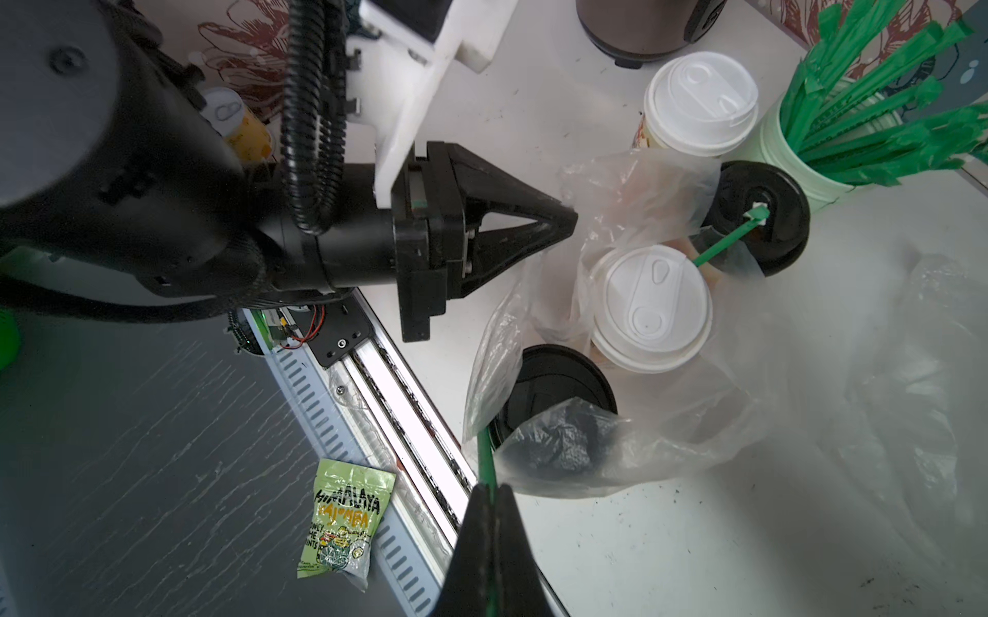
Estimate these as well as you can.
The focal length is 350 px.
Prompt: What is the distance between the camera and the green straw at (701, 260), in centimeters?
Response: About 24.2 cm from the camera.

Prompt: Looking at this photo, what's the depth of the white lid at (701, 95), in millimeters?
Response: It's roughly 277 mm from the lens.

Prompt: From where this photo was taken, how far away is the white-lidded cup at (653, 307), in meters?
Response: Looks like 0.238 m.

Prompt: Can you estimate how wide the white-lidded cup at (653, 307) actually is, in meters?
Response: It's about 0.079 m across.

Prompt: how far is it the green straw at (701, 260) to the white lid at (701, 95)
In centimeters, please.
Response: About 13.5 cm, straight-line.

